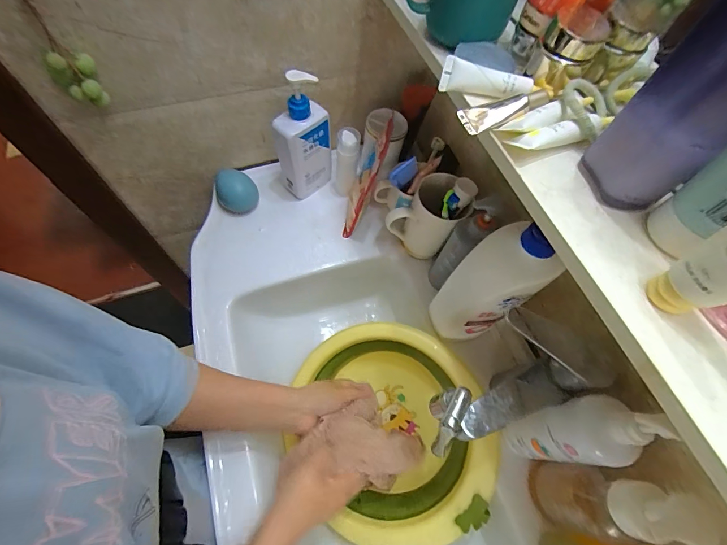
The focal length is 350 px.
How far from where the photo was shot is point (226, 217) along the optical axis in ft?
1.883

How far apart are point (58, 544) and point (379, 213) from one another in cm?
52.7

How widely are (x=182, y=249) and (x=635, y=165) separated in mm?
798

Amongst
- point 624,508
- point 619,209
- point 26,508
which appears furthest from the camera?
point 624,508

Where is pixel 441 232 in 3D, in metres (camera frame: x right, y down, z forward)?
(0.116, -0.061, 0.523)

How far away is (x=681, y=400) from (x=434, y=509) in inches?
14.06

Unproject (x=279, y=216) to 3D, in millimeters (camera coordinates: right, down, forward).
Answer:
(-145, -97, 587)

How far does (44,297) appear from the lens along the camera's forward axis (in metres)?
0.258

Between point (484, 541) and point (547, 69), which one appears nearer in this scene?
point (547, 69)

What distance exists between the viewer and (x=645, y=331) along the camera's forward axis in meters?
0.219

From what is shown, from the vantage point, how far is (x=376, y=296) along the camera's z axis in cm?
65.6

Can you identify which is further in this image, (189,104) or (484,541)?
(484,541)

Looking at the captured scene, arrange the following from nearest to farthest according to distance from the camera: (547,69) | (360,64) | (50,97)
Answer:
(547,69)
(50,97)
(360,64)

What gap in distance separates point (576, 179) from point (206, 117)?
0.499m

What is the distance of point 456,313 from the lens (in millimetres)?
425

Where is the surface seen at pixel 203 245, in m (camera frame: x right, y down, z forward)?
(-0.256, -0.044, 0.544)

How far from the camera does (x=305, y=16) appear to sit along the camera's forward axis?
0.448m

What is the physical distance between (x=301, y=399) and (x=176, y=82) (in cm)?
44.6

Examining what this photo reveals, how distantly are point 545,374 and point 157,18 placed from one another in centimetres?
58.7

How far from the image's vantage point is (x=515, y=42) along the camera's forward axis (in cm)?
33.8

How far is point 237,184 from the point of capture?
1.815 ft

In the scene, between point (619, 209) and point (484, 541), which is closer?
point (619, 209)

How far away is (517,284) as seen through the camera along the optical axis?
1.192 ft
